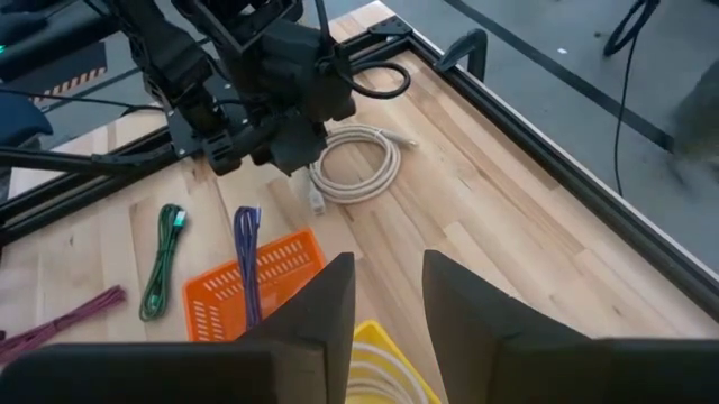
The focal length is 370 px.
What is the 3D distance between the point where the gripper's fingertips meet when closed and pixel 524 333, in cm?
5.2

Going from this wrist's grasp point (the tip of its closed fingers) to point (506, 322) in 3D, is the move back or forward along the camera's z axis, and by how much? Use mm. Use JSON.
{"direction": "back", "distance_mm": 45}

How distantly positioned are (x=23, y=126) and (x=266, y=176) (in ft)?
5.185

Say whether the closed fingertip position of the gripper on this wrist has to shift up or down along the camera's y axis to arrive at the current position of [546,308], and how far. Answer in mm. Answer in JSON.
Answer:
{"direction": "down", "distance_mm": 87}

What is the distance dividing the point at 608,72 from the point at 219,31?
75.67 inches

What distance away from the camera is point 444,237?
434 mm

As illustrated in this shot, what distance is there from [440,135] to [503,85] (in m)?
1.418

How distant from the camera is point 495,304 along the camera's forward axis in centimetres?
7.2

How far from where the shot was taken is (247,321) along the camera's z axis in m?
0.382

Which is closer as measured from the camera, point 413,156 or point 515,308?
point 515,308

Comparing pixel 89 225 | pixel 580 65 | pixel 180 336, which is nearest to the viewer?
pixel 180 336

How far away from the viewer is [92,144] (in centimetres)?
65.3

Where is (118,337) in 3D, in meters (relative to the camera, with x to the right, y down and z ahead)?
(-0.287, 0.160, 0.436)

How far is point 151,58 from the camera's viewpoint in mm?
443

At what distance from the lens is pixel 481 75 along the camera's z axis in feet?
2.006

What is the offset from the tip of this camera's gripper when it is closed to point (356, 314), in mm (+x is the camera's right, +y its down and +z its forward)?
(-10, 103, 293)

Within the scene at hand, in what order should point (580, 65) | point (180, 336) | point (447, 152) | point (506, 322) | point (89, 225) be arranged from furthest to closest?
1. point (580, 65)
2. point (89, 225)
3. point (447, 152)
4. point (180, 336)
5. point (506, 322)

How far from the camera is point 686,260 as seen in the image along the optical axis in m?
0.358

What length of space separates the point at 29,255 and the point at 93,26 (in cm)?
56.8

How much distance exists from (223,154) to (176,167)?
8.76 inches

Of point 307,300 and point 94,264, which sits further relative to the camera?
point 94,264

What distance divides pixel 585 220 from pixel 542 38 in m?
1.833

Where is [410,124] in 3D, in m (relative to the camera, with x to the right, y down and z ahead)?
(0.081, -0.121, 0.544)

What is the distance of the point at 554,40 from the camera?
183.7 cm

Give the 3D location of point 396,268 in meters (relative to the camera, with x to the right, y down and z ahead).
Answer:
(0.046, 0.074, 0.423)

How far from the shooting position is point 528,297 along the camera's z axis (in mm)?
379
